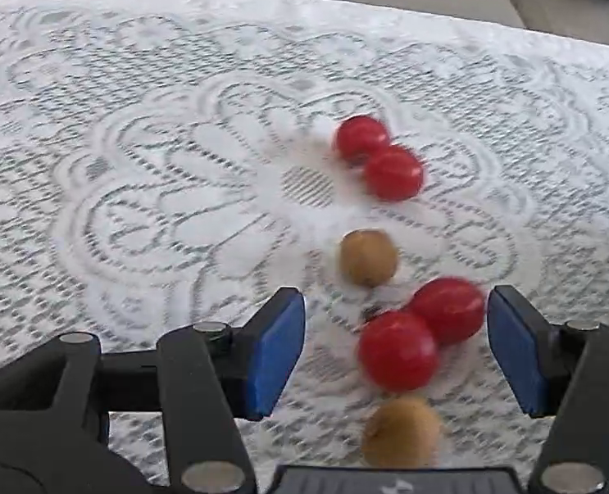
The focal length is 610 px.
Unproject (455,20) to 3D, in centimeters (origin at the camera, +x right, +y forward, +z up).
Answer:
(14.1, 54.0, 21.5)

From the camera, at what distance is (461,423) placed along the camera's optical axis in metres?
0.230

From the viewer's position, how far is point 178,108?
1.195 feet

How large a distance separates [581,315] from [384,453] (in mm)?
137

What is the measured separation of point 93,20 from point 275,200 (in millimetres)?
247

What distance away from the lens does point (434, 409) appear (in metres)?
0.234

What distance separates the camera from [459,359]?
254mm

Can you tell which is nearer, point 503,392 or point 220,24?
point 503,392

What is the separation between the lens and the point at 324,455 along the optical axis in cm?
21.5

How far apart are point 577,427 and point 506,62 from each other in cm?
46.8

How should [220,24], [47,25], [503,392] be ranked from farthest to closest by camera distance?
[220,24] → [47,25] → [503,392]

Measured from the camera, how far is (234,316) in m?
0.256

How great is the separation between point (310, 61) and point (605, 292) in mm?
263

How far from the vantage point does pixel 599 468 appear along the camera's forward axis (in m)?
0.062

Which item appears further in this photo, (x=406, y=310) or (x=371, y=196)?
(x=371, y=196)

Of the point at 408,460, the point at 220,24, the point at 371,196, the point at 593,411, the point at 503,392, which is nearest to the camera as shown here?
the point at 593,411

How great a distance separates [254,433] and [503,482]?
16.7 centimetres

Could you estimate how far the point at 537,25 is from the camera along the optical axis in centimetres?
64.5

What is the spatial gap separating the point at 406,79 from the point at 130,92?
198 millimetres

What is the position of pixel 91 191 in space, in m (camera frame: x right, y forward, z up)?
(-0.109, 0.297, 0.025)

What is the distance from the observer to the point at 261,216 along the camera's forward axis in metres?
0.303

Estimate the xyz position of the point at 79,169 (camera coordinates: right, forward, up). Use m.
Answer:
(-0.120, 0.307, 0.037)

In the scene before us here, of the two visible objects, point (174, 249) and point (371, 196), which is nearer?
point (174, 249)
